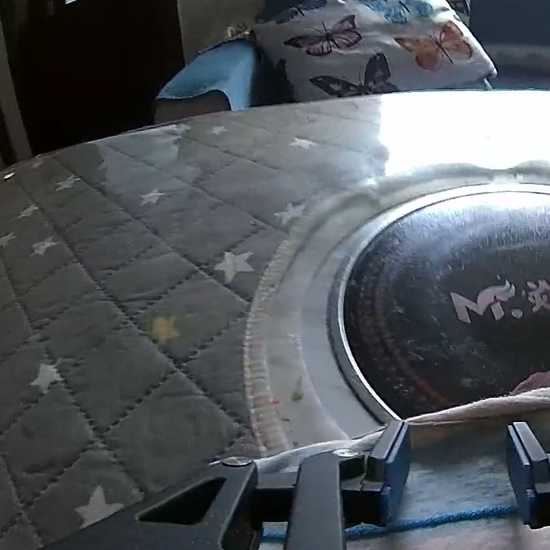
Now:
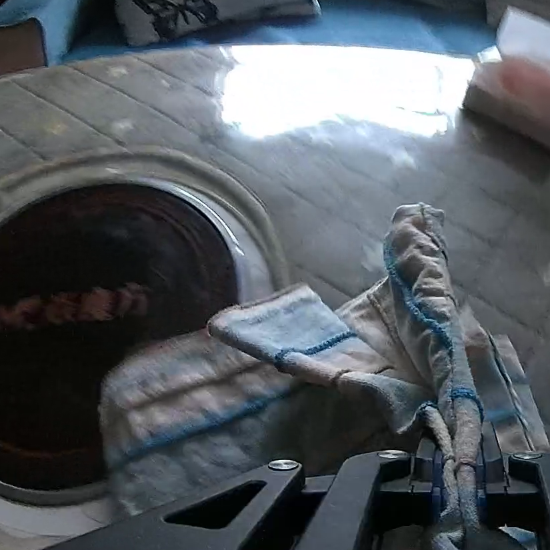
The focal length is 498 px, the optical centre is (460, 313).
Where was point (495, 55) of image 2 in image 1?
out of view
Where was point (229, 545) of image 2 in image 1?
on the gripper
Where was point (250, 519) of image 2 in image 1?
on the gripper
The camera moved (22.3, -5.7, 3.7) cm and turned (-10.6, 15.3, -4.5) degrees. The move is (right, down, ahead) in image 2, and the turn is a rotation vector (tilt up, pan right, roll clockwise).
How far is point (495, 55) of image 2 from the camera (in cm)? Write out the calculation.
Match in image 1: out of view, so can't triangulate
Depth ≈ 45.7 cm
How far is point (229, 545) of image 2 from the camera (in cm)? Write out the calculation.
Match in image 1: it moves with the camera, so can't triangulate
Depth ≈ 6.2 cm
